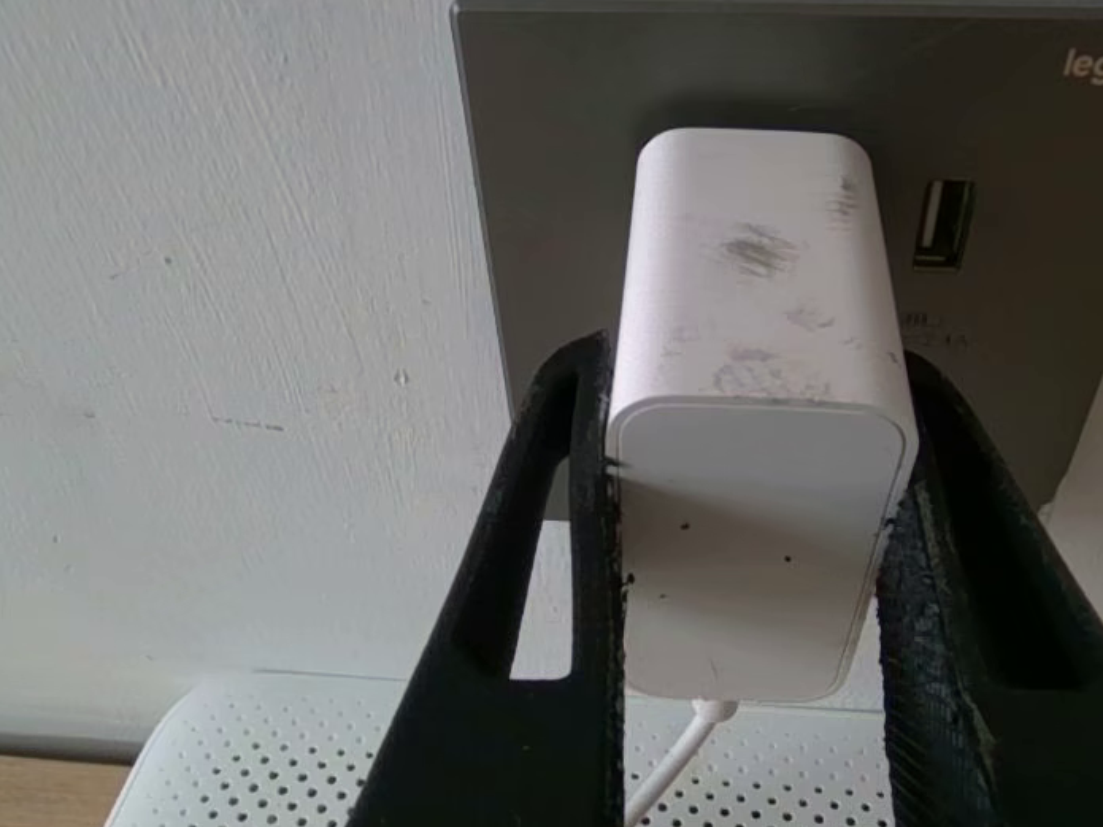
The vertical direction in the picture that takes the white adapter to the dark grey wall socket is up.
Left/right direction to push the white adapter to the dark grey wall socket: right.
